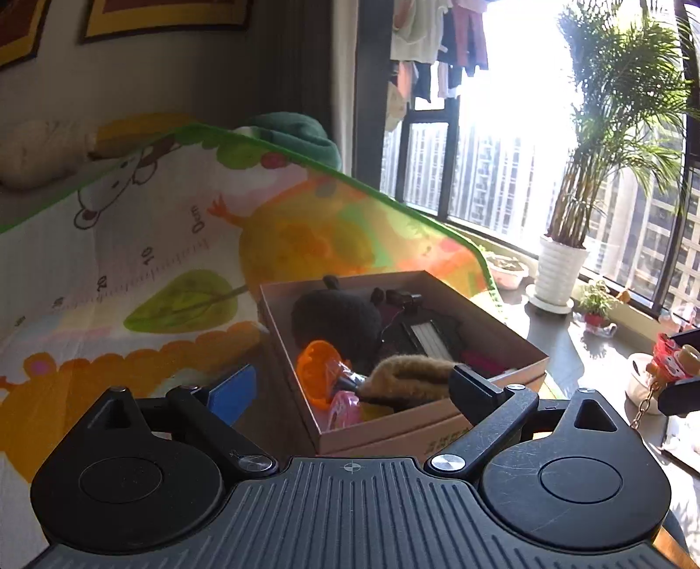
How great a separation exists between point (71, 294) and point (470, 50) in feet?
7.53

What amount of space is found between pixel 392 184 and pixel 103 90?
3041mm

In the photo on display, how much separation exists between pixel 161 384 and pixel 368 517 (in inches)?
11.13

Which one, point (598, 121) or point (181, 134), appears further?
point (598, 121)

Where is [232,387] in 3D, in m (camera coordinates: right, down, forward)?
(-0.046, 0.039, 0.118)

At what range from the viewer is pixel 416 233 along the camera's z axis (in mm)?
478

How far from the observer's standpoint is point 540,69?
1.57 meters

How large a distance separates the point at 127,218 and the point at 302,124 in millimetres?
406

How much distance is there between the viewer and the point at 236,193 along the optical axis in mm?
463

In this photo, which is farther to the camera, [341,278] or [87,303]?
[87,303]

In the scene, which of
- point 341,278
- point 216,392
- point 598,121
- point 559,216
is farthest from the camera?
point 559,216

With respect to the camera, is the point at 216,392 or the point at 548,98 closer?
the point at 216,392

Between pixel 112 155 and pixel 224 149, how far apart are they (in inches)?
24.08

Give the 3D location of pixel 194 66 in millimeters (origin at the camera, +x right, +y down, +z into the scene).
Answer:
(-586, -834, 914)

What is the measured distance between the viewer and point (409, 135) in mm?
3129

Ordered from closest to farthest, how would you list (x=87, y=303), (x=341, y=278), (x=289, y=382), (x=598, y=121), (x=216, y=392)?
(x=216, y=392), (x=289, y=382), (x=341, y=278), (x=87, y=303), (x=598, y=121)

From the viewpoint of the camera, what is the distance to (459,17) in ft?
4.62

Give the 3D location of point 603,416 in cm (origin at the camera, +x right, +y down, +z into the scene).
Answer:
(7.5, 3.8, 7.0)

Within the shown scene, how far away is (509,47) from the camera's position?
162.1cm

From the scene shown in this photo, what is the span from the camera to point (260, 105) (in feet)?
3.60

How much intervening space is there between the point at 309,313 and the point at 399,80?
2.34m

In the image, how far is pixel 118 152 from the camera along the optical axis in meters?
0.76

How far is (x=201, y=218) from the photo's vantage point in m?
0.46
